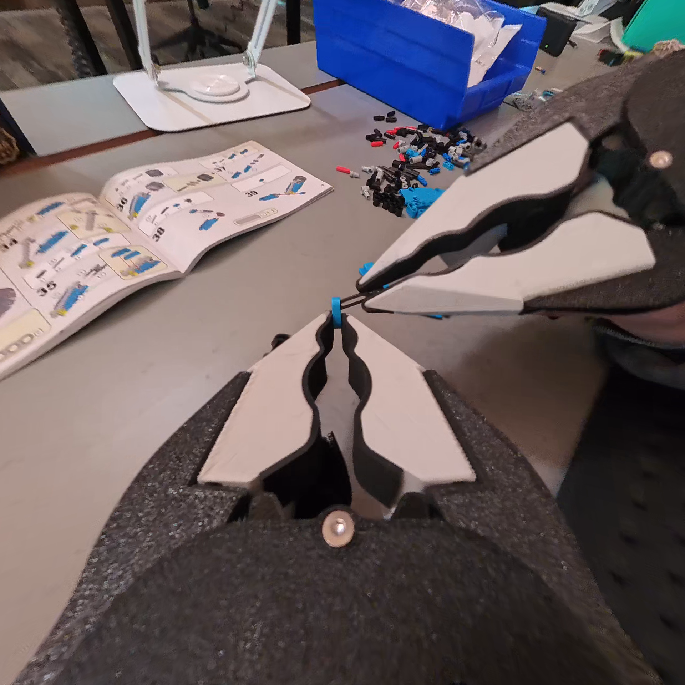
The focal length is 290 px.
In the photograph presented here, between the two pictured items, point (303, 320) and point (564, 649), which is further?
point (303, 320)

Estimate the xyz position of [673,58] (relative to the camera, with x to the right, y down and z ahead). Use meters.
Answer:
(0.115, -0.098, 0.100)

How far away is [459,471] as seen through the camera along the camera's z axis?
2.57 inches

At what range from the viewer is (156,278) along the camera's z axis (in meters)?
0.214

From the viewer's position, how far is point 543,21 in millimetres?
416

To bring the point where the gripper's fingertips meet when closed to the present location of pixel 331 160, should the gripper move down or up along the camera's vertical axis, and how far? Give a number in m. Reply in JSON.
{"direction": "up", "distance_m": 0.206}

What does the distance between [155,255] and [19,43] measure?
3246 millimetres

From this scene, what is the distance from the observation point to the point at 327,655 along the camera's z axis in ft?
0.126

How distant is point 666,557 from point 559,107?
22.0 centimetres

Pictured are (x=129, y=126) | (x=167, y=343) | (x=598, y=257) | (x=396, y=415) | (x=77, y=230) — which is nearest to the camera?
(x=396, y=415)

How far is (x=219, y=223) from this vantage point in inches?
9.80

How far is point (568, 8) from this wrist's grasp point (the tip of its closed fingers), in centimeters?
174.2

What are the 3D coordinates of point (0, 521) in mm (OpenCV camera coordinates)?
(-166, 87, 140)

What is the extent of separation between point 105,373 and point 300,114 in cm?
41.0

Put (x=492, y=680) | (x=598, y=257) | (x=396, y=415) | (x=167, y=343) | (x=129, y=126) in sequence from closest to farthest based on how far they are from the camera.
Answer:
(x=492, y=680) → (x=396, y=415) → (x=598, y=257) → (x=167, y=343) → (x=129, y=126)

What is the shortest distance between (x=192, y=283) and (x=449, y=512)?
23.5 centimetres

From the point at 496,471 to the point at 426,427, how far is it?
1.8 centimetres

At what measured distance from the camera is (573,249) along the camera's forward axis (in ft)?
0.341

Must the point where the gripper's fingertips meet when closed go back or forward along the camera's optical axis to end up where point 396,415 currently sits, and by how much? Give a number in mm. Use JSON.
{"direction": "back", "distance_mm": 73}

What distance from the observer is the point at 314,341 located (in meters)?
0.110

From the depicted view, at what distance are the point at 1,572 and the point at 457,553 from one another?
20.5 centimetres

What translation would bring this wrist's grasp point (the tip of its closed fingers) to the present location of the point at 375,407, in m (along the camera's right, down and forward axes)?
(0.009, 0.033, -0.071)

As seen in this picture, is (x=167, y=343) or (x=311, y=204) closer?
(x=167, y=343)

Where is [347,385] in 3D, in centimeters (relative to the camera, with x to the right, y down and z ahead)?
(0.4, 3.0, 19.8)

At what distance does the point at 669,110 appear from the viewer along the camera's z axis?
0.097 m

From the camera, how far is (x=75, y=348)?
18.9 centimetres

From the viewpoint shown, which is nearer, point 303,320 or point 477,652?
point 477,652
